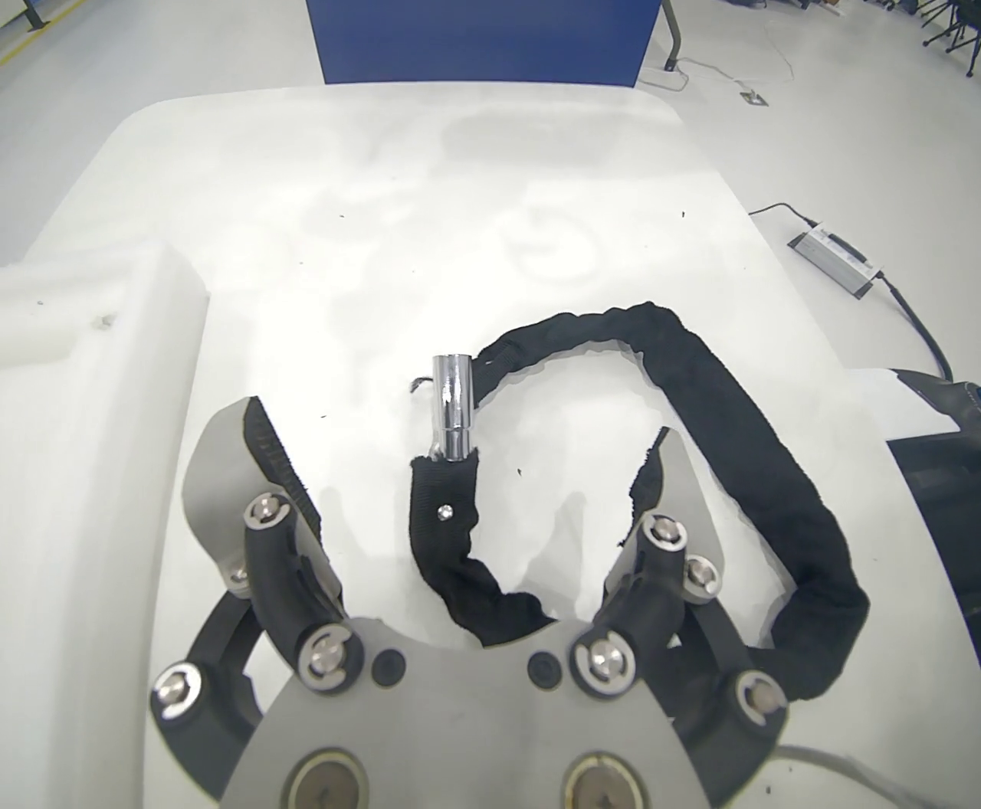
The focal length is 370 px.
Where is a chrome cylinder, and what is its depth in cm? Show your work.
Location: (451, 369)
Edges: (452, 460), (453, 355)
Size in pixels = sqrt((453 - 452)^2 + (460 - 355)^2) = 105 px
Physical size ≈ 4.9 cm
Distance from the camera = focal length * physical size / size in pixels = 370 * 4.9 / 105 = 17.3 cm
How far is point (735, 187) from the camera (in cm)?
135.8
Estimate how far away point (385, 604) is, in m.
0.160
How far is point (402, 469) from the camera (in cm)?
19.0
